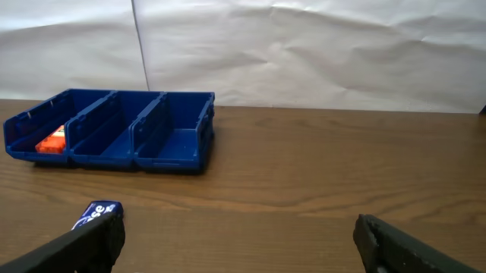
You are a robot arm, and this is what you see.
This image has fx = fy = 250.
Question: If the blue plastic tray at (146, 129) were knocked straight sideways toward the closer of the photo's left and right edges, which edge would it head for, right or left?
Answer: left

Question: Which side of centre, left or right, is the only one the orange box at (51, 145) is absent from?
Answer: right

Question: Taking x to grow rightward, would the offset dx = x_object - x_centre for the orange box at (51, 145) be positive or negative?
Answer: negative

